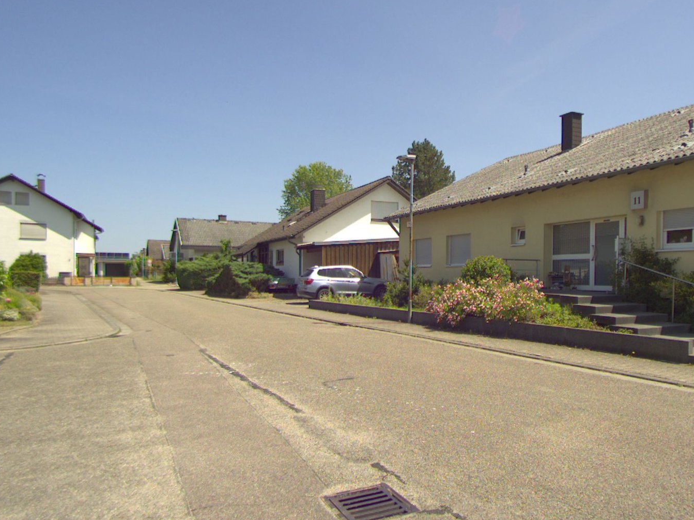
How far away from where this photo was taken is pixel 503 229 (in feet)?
57.8

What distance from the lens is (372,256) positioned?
2742 centimetres

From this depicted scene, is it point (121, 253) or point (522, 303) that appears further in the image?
point (121, 253)

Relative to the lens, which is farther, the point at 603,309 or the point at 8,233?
the point at 8,233

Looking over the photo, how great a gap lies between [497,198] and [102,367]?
14.1 m

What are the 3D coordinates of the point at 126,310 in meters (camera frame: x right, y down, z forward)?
(-7.52, 1.68, 17.71)

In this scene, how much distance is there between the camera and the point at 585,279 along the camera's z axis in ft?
48.1

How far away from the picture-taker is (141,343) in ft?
33.7

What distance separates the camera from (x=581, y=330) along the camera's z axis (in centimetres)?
1012

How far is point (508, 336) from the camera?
11.2 meters

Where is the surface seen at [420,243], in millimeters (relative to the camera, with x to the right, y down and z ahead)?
(3362, -691, 22961)

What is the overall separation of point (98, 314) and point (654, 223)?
1620 centimetres

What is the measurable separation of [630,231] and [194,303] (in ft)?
51.4

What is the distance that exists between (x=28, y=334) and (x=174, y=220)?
48.0m

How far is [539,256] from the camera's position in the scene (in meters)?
16.0

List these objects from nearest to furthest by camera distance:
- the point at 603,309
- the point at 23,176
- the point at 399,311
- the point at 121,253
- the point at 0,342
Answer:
the point at 0,342
the point at 603,309
the point at 399,311
the point at 23,176
the point at 121,253

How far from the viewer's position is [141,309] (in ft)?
59.9

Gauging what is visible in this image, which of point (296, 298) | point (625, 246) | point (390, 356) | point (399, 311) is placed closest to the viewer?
point (390, 356)

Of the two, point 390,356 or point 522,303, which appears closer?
point 390,356

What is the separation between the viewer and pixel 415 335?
11.6 m

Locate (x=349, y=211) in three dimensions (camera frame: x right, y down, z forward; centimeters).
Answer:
(13, -274, 3049)

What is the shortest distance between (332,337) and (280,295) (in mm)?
15724

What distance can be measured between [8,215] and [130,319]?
40397 mm
